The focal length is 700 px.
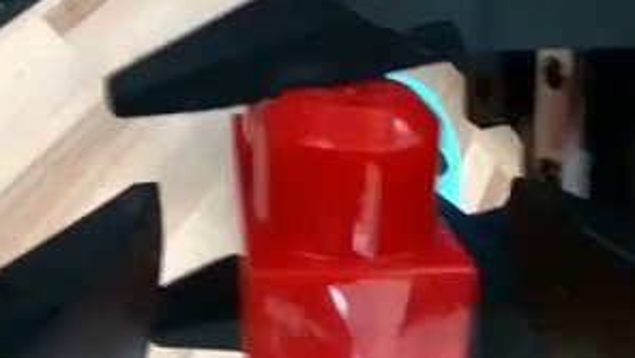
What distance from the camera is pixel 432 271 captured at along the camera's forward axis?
100mm

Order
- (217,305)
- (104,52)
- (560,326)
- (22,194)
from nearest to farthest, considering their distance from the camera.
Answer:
(560,326) → (217,305) → (22,194) → (104,52)

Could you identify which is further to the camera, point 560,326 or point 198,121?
point 198,121

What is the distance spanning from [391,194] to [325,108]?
0.01m

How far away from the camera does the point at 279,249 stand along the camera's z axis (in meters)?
0.10

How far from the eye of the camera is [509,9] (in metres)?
0.10

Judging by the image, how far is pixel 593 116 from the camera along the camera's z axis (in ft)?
0.41

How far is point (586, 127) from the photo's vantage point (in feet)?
0.42

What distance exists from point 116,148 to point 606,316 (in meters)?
0.32

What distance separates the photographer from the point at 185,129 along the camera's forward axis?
0.40 metres

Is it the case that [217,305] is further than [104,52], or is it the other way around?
[104,52]

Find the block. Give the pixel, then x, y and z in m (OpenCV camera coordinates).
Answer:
[348,245], at (0.004, 0.009, 0.100)

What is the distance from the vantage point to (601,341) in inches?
3.35

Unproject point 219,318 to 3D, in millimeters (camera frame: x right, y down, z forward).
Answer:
(-16, 22, 115)

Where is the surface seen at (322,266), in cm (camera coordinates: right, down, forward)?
(0.1, 1.2, 9.8)

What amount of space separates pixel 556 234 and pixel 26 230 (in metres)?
0.29

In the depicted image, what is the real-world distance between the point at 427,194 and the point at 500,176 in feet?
1.52

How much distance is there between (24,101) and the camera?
346 millimetres
